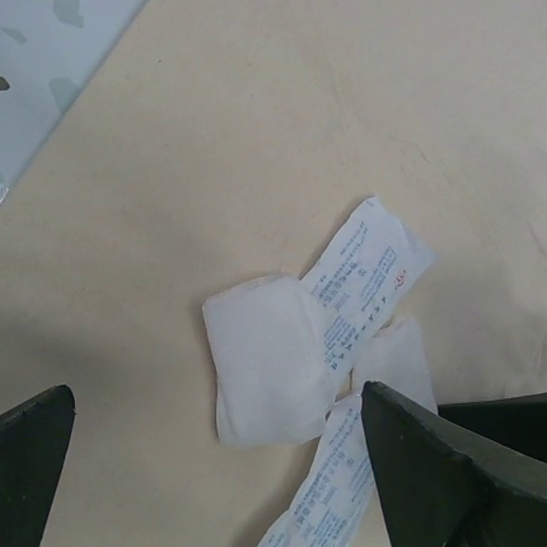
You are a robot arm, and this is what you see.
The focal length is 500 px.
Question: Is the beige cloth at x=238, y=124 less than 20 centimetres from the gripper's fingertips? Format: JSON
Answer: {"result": true}

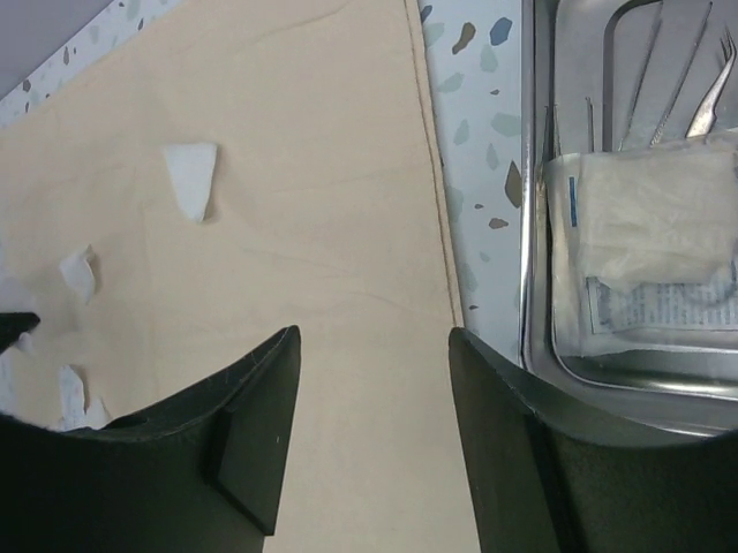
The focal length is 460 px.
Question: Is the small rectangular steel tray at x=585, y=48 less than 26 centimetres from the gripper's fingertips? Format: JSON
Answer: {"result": true}

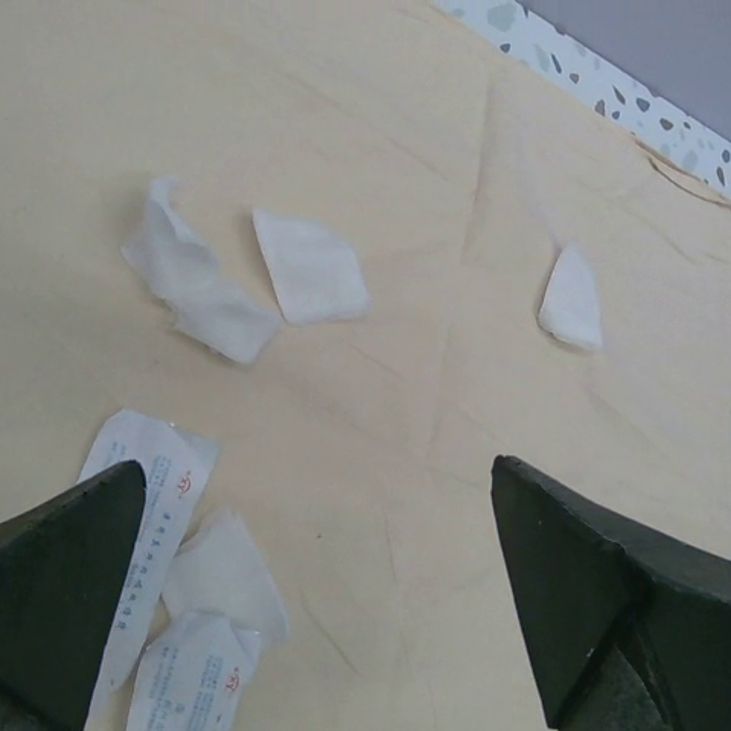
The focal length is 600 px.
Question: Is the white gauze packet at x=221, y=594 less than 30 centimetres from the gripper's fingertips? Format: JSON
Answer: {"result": true}

